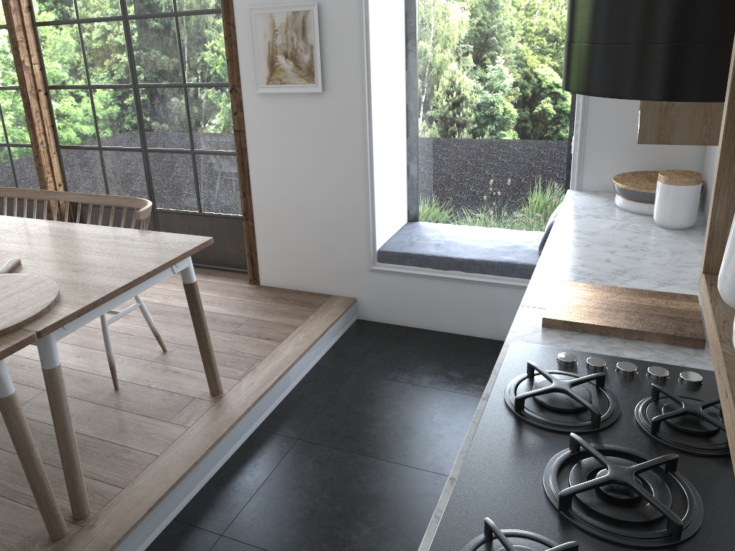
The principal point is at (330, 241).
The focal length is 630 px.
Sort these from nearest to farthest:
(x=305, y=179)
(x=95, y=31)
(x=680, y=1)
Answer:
(x=680, y=1) → (x=305, y=179) → (x=95, y=31)

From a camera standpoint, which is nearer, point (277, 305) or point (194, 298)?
point (194, 298)

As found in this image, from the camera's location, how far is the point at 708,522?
1076mm

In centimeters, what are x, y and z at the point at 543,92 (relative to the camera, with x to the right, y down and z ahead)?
(121, -85, 361)

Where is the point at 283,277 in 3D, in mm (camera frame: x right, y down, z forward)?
(-300, 229, 4056)

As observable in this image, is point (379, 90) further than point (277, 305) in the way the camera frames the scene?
No

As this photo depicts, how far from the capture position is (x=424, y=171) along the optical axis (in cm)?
406

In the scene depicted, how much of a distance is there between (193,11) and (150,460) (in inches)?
105

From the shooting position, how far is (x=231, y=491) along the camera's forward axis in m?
2.52

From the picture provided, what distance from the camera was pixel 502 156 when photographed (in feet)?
12.6

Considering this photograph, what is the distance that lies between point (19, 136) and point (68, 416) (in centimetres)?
342

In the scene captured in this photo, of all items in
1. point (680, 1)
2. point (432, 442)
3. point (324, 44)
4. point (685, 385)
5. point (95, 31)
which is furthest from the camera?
point (95, 31)

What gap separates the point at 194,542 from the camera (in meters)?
2.27

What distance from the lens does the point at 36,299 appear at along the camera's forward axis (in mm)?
2134

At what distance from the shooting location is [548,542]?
3.41 ft

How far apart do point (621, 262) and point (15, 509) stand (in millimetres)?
2328

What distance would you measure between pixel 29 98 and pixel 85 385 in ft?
7.96

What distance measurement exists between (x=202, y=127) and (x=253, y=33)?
2.63 feet

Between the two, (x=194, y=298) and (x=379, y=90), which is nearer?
(x=194, y=298)

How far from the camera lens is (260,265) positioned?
4.10 m

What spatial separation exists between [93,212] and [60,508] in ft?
9.52

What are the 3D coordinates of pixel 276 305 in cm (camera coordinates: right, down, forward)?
(-33, 39, 384)

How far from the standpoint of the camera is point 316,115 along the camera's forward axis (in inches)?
142
